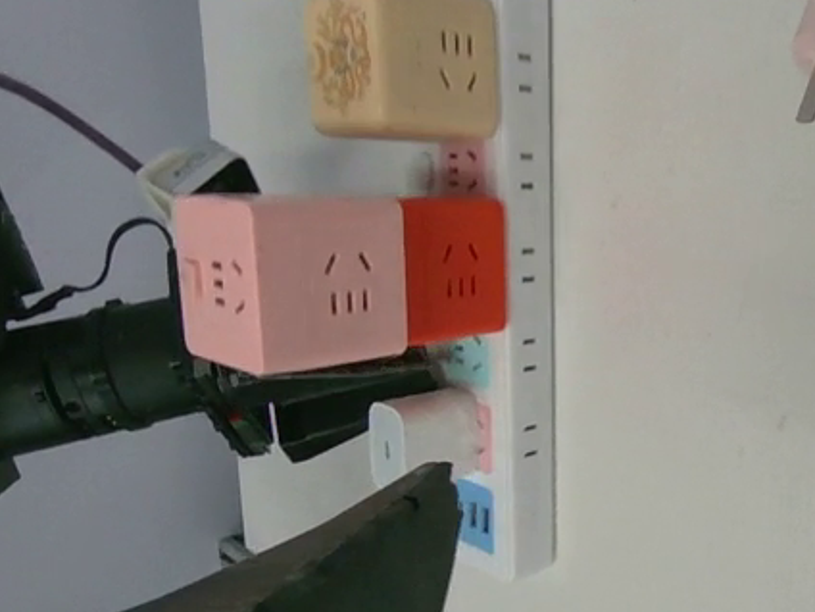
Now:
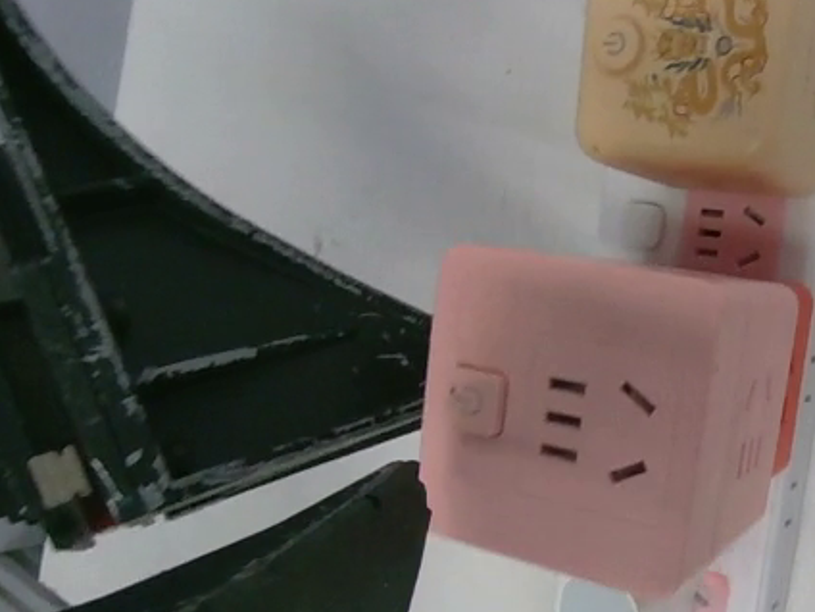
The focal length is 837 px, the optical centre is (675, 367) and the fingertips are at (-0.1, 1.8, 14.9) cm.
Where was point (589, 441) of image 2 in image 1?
[226, 293]
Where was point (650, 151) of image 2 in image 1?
[337, 127]
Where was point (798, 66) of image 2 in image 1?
[401, 59]
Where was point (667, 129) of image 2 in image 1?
[340, 112]
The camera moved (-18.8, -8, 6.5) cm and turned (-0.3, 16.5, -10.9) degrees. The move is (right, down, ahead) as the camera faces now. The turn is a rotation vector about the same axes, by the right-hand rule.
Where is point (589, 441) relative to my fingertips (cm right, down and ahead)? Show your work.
Same point in image 1: (226, 293)
Lens distortion: small
Without the rotation = (226, 293) rotated by (0.3, -16.5, 10.9) degrees = (-122, 141)
Parallax in x = -122 - 589 = -711 px
Pixels from centre = -122 - 675 = -797 px
Depth = (focal length * move right - pixels from centre * move ahead) / parallax = (837 * (-18.8) - (-797) * 6.5) / (-711) = (-15735.6 - (-5180.5)) / (-711) = -10555.1 / (-711) = 14.8 cm
Right of the camera = (x - centre x) * depth / focal length = (589 - 675) * 14.8 / 837 = -1.5 cm
Down from the camera = (y - centre y) * depth / focal length = (441 - 367) * 14.8 / 837 = 1.3 cm
From the fingertips = (right, down, depth) - fingertips = (-1.5, 1.3, 14.8) - (-0.1, 1.8, 14.9) = (-1.4, -0.5, -0.1) cm
Between the fingers? yes
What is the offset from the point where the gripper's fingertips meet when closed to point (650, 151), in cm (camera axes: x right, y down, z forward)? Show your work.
Same point in image 1: (337, 127)
Lens distortion: small
Without the rotation = (337, 127) rotated by (0.3, -16.5, 10.9) degrees = (77, -15)
Parallax in x = 77 - 650 = -573 px
Pixels from centre = 77 - 675 = -598 px
Depth = (focal length * move right - pixels from centre * move ahead) / parallax = (837 * (-18.8) - (-598) * 6.5) / (-573) = (-15735.6 - (-3887)) / (-573) = -11848.6 / (-573) = 20.7 cm
Right of the camera = (x - centre x) * depth / focal length = (650 - 675) * 20.7 / 837 = -0.6 cm
Down from the camera = (y - centre y) * depth / focal length = (151 - 367) * 20.7 / 837 = -5.3 cm
From the fingertips = (right, down, depth) - fingertips = (-0.6, -5.3, 20.7) - (-0.1, 1.8, 14.9) = (-0.5, -7.1, 5.8) cm
Between the fingers? no
